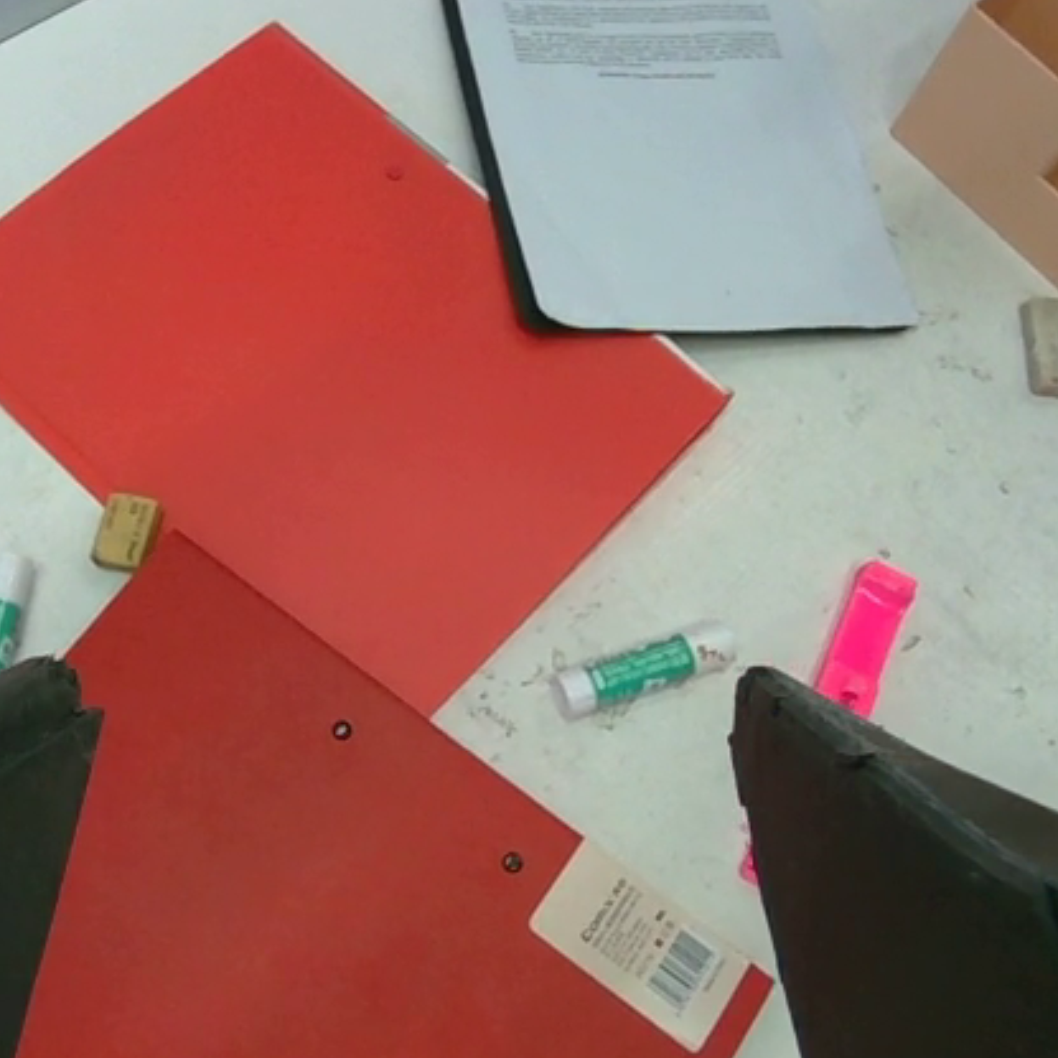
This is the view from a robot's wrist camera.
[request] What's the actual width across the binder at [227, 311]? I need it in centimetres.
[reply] ~31.5 centimetres.
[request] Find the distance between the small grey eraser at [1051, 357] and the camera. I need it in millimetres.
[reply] ~566 millimetres.
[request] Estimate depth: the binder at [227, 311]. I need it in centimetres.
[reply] ~52.7 centimetres.
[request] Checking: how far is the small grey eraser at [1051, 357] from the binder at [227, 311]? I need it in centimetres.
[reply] ~42.1 centimetres.
